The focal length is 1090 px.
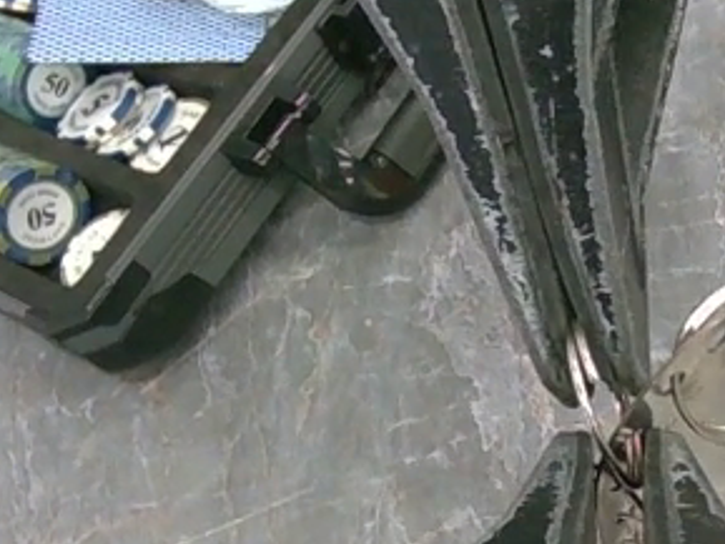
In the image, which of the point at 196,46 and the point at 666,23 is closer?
the point at 666,23

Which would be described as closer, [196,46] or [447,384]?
[447,384]

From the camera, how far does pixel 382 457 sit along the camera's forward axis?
398 mm

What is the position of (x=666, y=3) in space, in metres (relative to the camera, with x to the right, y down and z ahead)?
(0.043, -0.038, 0.150)

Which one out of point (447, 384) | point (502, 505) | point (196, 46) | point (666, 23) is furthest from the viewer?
point (196, 46)

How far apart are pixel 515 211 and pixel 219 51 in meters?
0.35

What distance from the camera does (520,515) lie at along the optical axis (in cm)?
11.0

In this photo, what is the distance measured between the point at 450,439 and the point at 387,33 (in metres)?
0.28

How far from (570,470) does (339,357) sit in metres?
0.30

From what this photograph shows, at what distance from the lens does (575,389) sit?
0.430 ft

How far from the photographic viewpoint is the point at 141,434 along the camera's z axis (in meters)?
0.45

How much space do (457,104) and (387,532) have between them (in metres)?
0.28

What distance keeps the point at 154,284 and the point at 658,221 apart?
187 mm

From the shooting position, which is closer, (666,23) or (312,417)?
(666,23)

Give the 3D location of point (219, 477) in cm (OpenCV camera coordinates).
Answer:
(-5.0, 7.7, 42.6)

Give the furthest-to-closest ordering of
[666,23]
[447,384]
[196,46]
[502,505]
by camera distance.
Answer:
[196,46], [447,384], [502,505], [666,23]

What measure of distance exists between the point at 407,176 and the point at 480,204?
1.036 ft

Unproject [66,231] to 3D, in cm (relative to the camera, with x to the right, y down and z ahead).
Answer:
(-11.0, -1.5, 46.0)

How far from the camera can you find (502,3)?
115 millimetres

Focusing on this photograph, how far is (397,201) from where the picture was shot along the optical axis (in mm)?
444

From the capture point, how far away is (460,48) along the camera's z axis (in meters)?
0.12

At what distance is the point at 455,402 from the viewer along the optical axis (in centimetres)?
39.7

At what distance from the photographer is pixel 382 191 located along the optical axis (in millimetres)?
440
